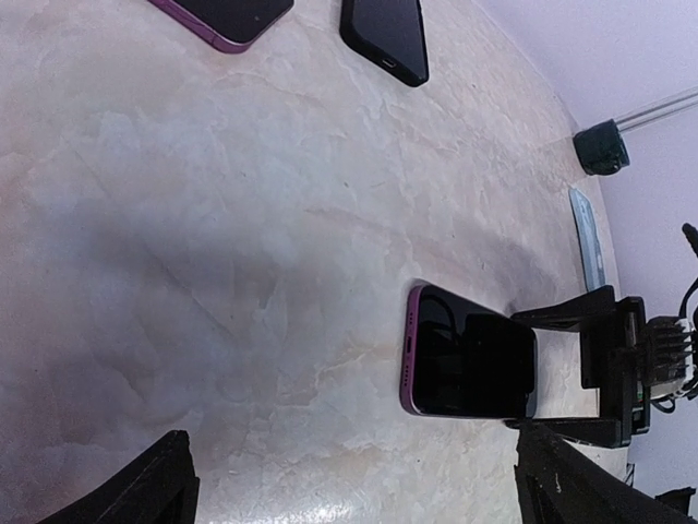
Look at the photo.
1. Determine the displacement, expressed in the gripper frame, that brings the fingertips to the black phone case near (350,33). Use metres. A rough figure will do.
left by 0.00 metres, up by 0.12 metres and forward by 0.19 metres
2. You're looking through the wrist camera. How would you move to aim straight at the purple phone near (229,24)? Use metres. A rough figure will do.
left by 0.06 metres and up by 0.12 metres
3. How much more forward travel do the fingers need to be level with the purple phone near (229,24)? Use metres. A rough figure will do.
0.12 metres
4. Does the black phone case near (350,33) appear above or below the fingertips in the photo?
above
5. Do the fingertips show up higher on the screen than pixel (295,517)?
yes
